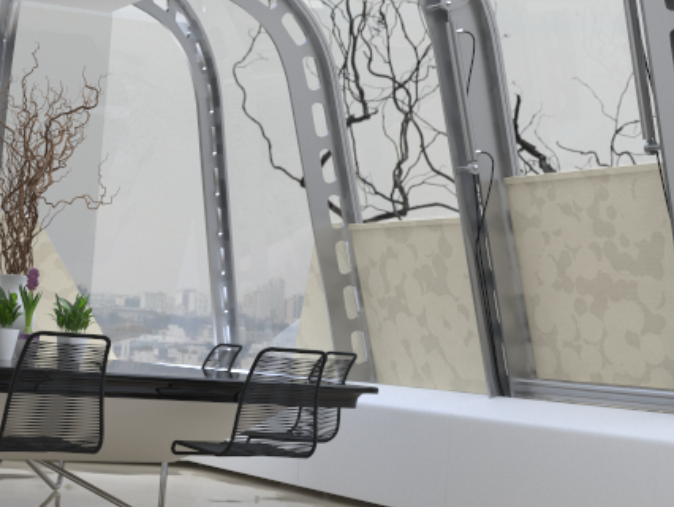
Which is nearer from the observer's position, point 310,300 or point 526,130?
point 526,130

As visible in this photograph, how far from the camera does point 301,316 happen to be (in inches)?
384

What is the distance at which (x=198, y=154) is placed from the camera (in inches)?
408

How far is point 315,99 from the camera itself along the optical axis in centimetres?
894

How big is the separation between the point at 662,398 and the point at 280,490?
120 inches

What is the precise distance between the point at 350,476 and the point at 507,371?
1.17 meters

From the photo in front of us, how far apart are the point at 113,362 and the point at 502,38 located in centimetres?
294

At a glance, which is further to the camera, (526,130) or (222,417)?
(526,130)

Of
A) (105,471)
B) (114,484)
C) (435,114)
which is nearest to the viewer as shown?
(435,114)

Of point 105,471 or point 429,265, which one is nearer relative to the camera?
point 429,265

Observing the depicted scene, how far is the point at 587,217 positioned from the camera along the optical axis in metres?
7.14

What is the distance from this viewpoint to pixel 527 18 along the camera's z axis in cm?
734

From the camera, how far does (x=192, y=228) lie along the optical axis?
10490 millimetres

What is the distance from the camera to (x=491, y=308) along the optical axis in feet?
25.3

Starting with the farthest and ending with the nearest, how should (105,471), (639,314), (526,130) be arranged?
1. (105,471)
2. (526,130)
3. (639,314)

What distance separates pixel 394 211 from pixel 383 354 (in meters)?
0.95

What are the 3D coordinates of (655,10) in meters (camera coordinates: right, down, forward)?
(1.42, -1.08, 6.28)

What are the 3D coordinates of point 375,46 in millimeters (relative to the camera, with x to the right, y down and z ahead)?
(235, -1241, 8501)

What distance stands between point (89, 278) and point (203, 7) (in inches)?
86.8

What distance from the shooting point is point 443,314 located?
834 centimetres

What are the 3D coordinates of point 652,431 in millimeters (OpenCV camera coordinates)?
(1449, 817, 6385)

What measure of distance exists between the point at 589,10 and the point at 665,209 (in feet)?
3.54

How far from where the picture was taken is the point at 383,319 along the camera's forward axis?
8891 millimetres
